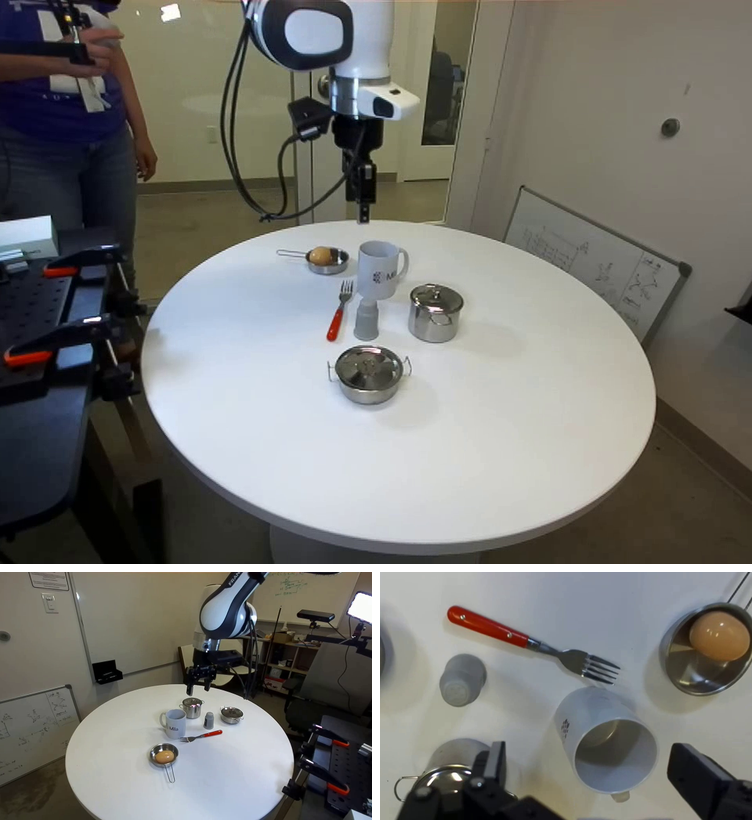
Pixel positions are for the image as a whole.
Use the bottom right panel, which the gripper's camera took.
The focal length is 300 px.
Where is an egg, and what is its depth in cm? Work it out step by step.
Pixel: (719, 636)
Edge pixels: (694, 622), (747, 652)
Apparent span = √((747 − 694)² + (652 − 622)²) = 61 px
Physical span ≈ 5.9 cm
Distance = focal length × physical span / apparent span = 300 × 5.9 / 61 = 29.0 cm
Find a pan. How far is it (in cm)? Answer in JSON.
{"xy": [697, 678], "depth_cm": 33.5}
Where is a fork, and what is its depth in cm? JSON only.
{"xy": [533, 644], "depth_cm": 32.0}
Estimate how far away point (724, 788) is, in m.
0.122
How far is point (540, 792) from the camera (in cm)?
40.1
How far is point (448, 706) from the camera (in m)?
0.350
